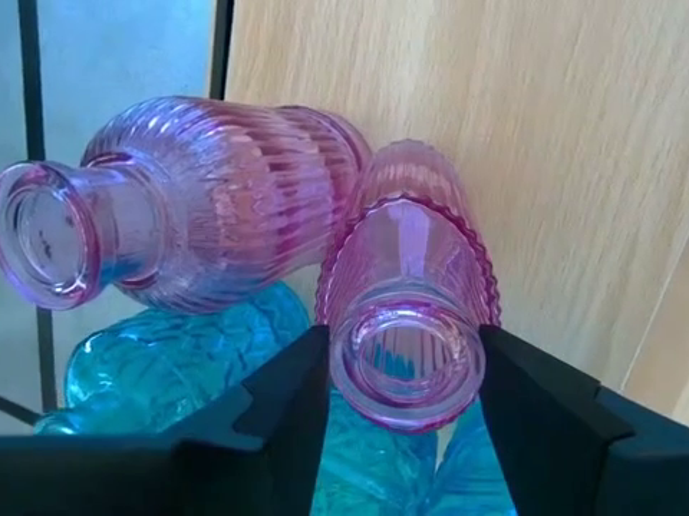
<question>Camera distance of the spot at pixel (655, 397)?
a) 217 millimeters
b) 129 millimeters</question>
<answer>a) 217 millimeters</answer>
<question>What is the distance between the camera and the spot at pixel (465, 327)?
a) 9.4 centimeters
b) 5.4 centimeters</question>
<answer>a) 9.4 centimeters</answer>
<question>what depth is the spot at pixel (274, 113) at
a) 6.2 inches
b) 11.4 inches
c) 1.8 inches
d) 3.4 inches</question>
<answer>a) 6.2 inches</answer>
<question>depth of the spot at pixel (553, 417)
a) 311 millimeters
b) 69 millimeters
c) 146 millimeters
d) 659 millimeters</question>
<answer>b) 69 millimeters</answer>
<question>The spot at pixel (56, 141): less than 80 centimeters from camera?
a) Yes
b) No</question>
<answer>b) No</answer>
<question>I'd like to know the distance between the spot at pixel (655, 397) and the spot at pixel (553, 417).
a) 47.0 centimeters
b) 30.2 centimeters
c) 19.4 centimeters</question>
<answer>c) 19.4 centimeters</answer>
